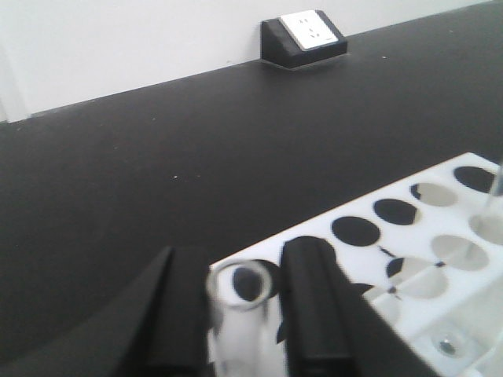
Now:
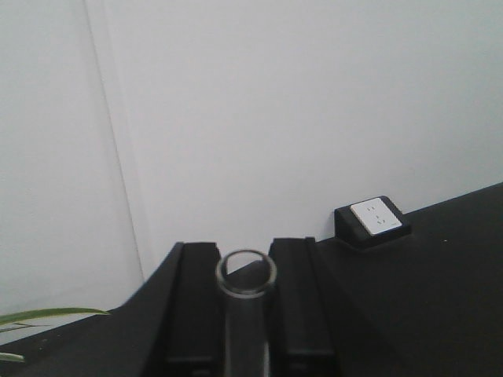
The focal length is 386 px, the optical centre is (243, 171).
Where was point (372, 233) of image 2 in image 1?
[304, 48]
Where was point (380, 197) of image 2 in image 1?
[315, 10]
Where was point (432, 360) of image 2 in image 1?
[376, 156]
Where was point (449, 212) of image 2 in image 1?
[387, 35]
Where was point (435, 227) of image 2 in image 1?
[373, 47]
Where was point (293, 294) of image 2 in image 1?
on the gripper
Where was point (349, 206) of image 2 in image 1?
[278, 18]
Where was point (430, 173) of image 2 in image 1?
out of view
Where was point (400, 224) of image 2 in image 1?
[336, 39]
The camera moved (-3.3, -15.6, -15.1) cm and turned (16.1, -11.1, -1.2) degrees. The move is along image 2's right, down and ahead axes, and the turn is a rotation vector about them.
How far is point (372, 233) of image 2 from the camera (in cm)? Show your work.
Match in image 1: (304, 48)
Lens distortion: small
Corrected for the turn = (304, 48) rotated by (-16.1, 11.1, 1.2) degrees = (381, 160)
Shift in y = 160 - 233 = -73 px
Pixels from centre = 160 - 171 = -11 px
Depth = (focal length * move down - pixels from centre * move ahead) / shift = (386 * (-15.6) - (-11) * (-15.1)) / (-73) = (-6021.6 - 166.1) / (-73) = -6187.7 / (-73) = 84.8 cm
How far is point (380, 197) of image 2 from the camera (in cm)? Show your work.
Match in image 1: (315, 10)
Lens distortion: small
Corrected for the turn = (315, 10) rotated by (-16.1, 11.1, 1.2) degrees = (390, 124)
Shift in y = 124 - 197 = -73 px
Pixels from centre = 124 - 171 = -47 px
Depth = (focal length * move down - pixels from centre * move ahead) / shift = (386 * (-15.6) - (-47) * (-15.1)) / (-73) = (-6021.6 - 709.7) / (-73) = -6731.3 / (-73) = 92.2 cm
